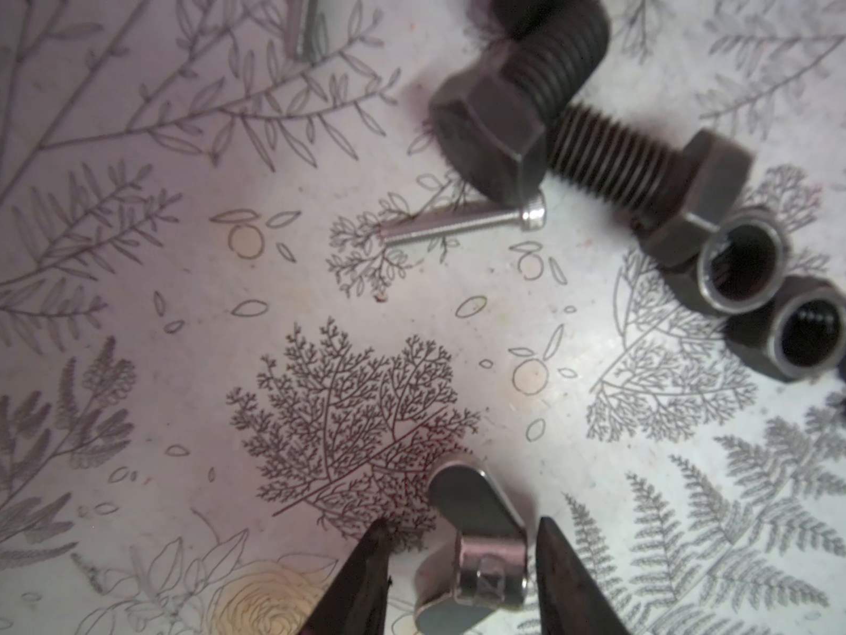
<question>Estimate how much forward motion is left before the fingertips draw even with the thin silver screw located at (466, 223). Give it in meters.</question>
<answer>0.015</answer>
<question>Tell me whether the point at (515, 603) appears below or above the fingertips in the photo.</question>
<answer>below</answer>
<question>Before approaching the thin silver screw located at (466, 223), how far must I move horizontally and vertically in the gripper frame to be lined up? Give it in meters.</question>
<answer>left: 0.001, up: 0.072</answer>
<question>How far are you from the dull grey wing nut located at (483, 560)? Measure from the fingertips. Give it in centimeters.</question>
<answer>1.0</answer>
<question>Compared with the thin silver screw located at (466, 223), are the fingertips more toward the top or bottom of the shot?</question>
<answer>bottom</answer>
